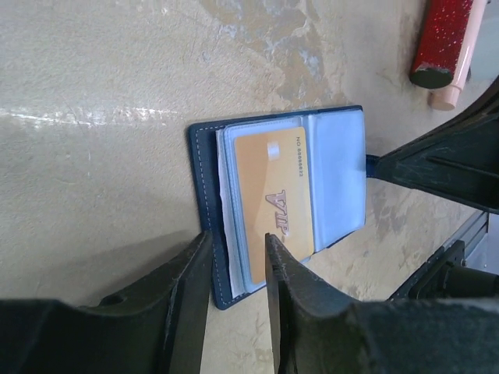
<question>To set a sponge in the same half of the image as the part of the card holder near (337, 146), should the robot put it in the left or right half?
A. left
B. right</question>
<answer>B</answer>
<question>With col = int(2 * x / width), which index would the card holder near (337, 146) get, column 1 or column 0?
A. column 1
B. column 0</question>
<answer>A</answer>
